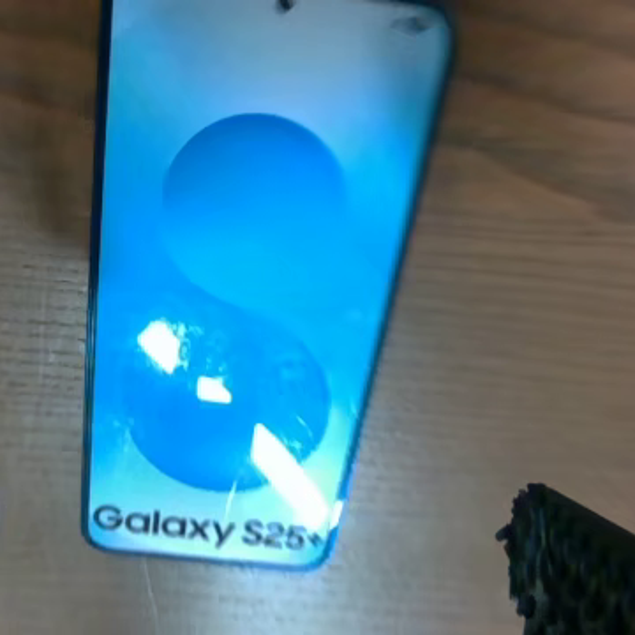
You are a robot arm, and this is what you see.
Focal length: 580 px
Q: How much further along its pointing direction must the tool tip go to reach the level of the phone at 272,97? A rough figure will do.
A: The phone at 272,97 is 0.06 m ahead.
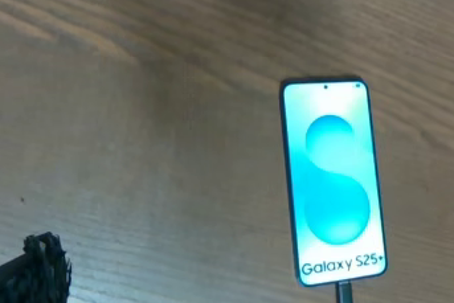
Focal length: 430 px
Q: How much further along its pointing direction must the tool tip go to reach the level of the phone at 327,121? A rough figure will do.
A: The phone at 327,121 is 0.24 m ahead.
